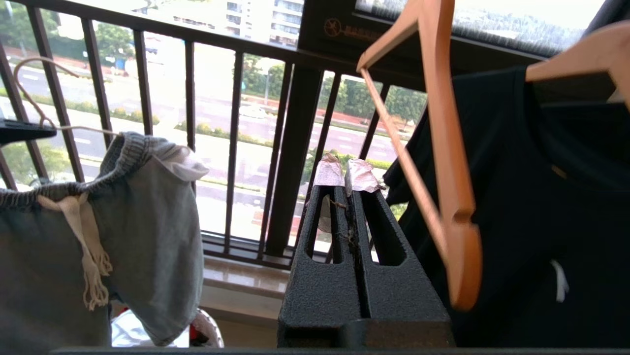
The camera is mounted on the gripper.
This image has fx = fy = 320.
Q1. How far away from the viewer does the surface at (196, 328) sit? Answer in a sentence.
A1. The surface at (196, 328) sits 35.7 inches from the camera.

